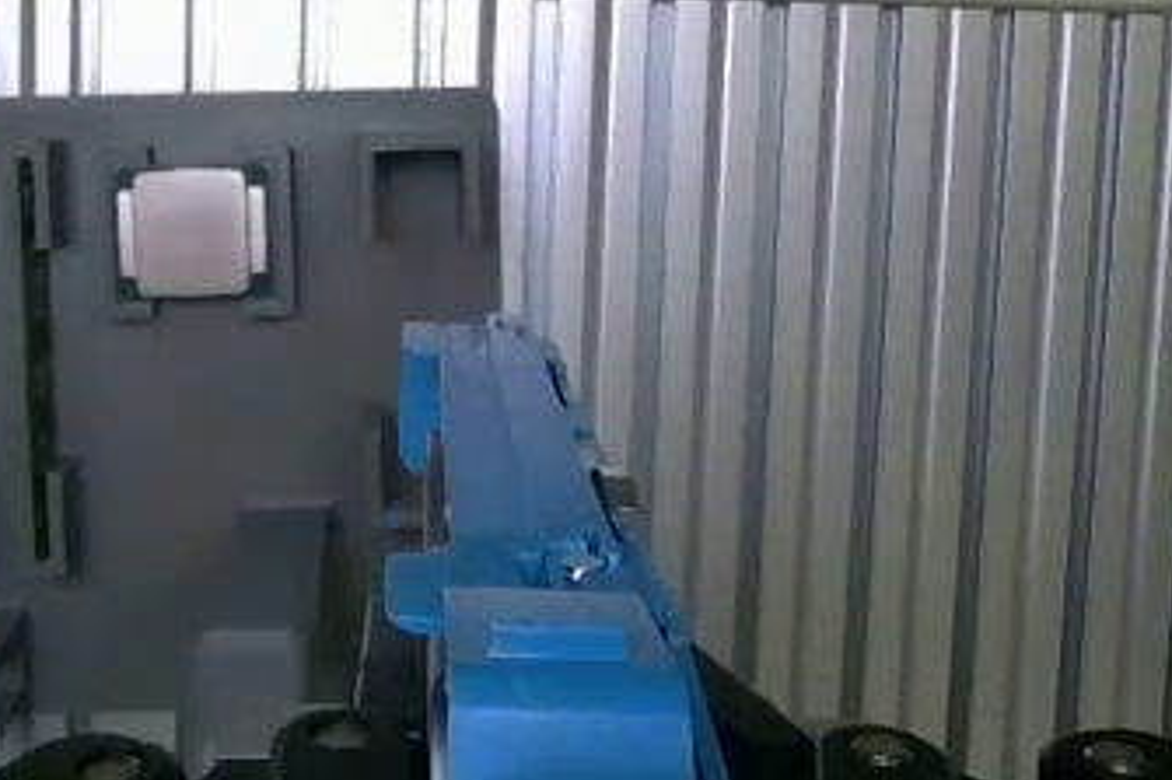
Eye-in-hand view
If I drag the small silver chip at (197, 232) straight toward the disk, which way does it move in the image, left or right?
A. right B. left
A. right
Subtracting the camera distance of the disk from that of the small silver chip at (197, 232), is the result negative or positive?
A. positive B. negative
A. positive
Which side edge of the image, right or left, would the grey fixture plate at (334, 369) reach if pushed sideways along the longest route out?
A. left B. right
B. right
Does a tool sliding straight from the disk to the small silver chip at (197, 232) move toward the image's left edge?
A. yes B. no
A. yes
Pushing the grey fixture plate at (334, 369) leftward: does that bring it nearer the image centre?
A. no B. yes
A. no
